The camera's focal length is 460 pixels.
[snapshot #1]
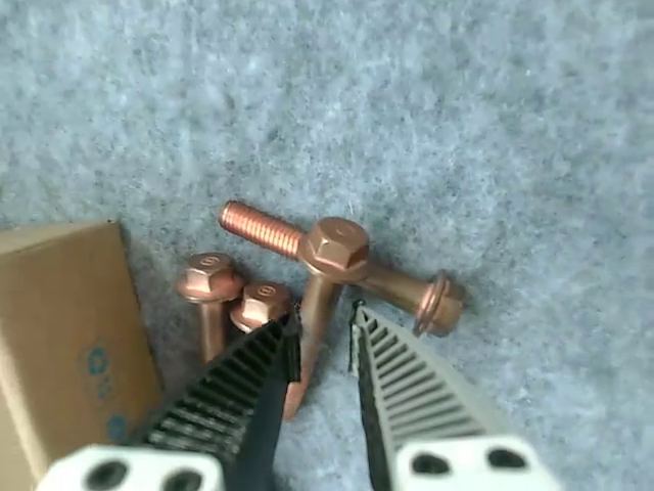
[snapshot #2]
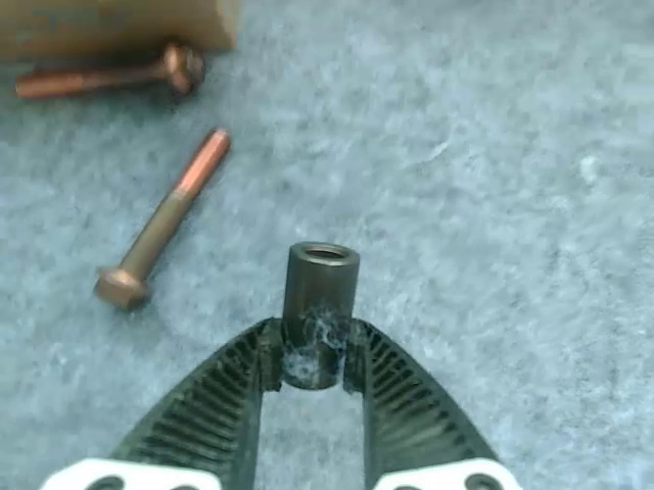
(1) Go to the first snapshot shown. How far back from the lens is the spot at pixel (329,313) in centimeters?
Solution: 12.7 cm
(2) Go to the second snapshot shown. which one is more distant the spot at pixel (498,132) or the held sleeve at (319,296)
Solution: the spot at pixel (498,132)
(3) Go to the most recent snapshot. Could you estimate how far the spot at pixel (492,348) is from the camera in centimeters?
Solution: 16.3 cm
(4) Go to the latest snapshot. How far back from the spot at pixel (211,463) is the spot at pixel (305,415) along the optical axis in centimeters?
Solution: 8.6 cm
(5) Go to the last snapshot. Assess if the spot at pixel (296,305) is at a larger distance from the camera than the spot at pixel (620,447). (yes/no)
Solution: no
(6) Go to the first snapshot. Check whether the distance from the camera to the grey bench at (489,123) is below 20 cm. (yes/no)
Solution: yes
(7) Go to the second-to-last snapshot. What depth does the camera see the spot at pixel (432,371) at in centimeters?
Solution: 9.6 cm
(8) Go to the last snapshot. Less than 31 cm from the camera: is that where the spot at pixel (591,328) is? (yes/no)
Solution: yes
